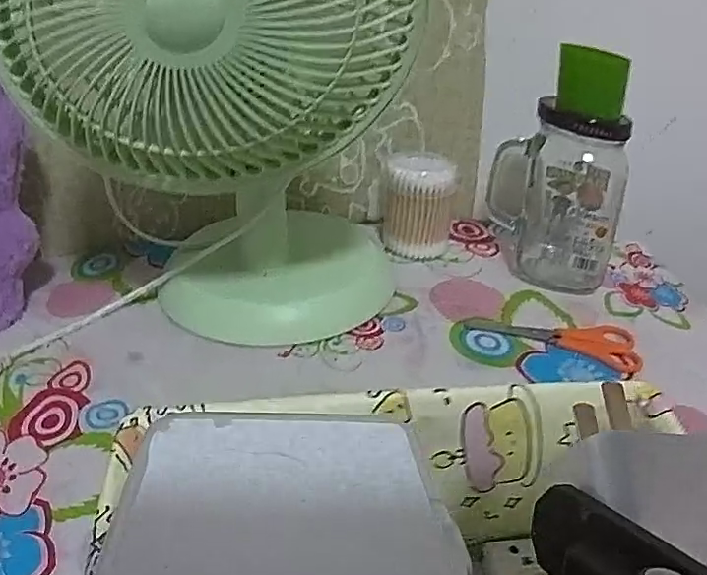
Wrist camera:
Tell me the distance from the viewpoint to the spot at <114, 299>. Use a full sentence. Along the camera's viewing axis, the spot at <114, 299> is 43.3 cm out.
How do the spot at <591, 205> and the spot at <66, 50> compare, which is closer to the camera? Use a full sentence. Of the spot at <591, 205> and the spot at <66, 50>, the shallower in depth is the spot at <66, 50>.
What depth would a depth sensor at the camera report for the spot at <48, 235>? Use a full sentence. Looking through the camera, the spot at <48, 235> is about 48.9 cm away.
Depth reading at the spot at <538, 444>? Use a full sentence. Relative to the camera, the spot at <538, 444> sits at a depth of 21.1 cm.
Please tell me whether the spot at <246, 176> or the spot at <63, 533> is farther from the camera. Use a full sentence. As for the spot at <246, 176> and the spot at <63, 533>, the farther away is the spot at <246, 176>.
